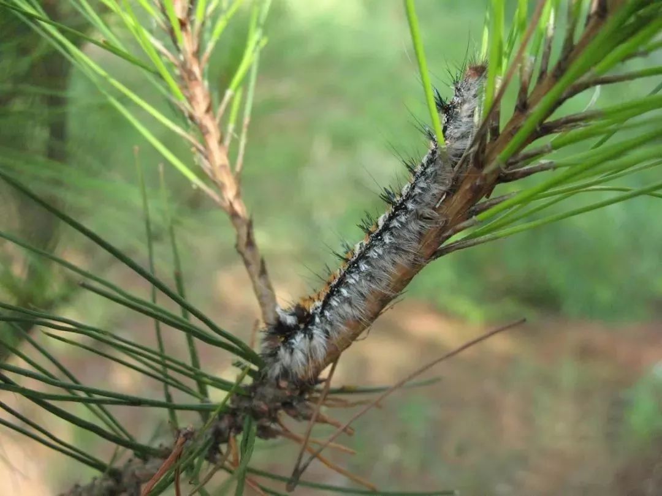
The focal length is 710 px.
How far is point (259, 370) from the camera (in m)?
0.122
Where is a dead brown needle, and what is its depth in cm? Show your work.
Pixel: (395, 388)
Edge pixels: (286, 487), (524, 319)
Apparent size = sqrt((524 - 286)**2 + (487 - 319)**2) = 291 px
True size ~ 4.8 cm
Distance = focal length * true size / apparent size = 710 * 4.8 / 291 = 11.7 cm
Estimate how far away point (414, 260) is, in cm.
10.7
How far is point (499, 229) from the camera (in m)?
0.106
